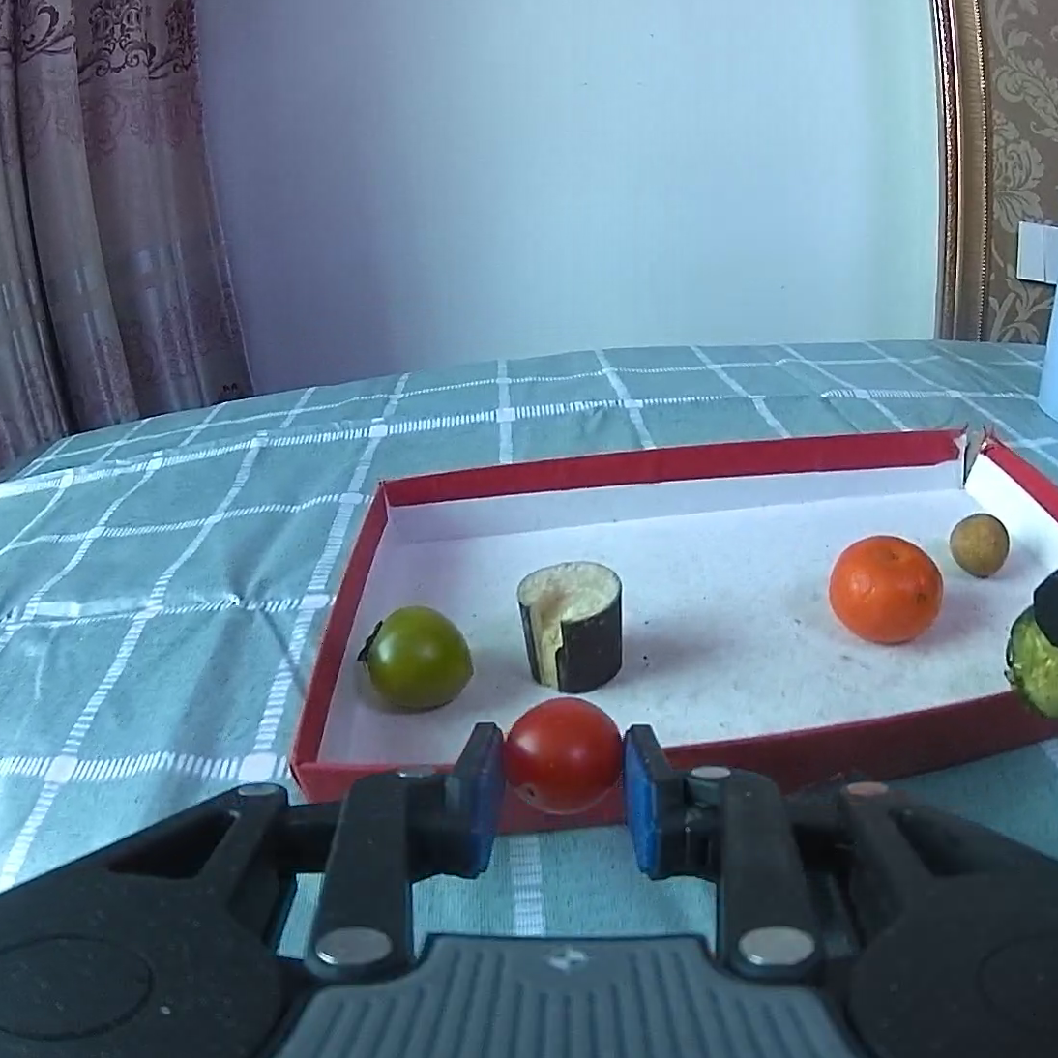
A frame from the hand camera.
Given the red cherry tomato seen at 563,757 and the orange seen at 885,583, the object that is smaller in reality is the red cherry tomato.
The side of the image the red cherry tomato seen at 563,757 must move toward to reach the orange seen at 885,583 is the right.
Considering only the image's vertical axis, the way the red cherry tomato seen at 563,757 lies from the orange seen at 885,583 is down.
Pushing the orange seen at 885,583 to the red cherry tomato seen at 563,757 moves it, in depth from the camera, closer
